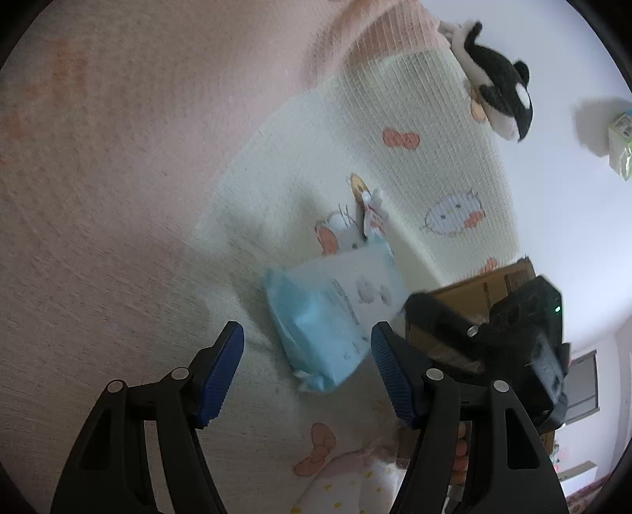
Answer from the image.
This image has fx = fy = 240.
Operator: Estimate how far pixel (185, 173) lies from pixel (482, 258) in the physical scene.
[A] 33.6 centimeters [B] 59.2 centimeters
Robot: [B] 59.2 centimeters
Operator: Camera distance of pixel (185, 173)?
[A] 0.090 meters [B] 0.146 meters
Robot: [B] 0.146 meters
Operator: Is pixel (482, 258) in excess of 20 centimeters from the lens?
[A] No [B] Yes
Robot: [B] Yes
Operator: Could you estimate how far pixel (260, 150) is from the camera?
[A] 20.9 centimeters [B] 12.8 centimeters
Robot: [A] 20.9 centimeters
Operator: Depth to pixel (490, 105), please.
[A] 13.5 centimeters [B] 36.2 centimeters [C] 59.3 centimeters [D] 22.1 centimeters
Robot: [D] 22.1 centimeters
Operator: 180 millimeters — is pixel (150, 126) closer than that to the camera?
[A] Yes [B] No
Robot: [A] Yes
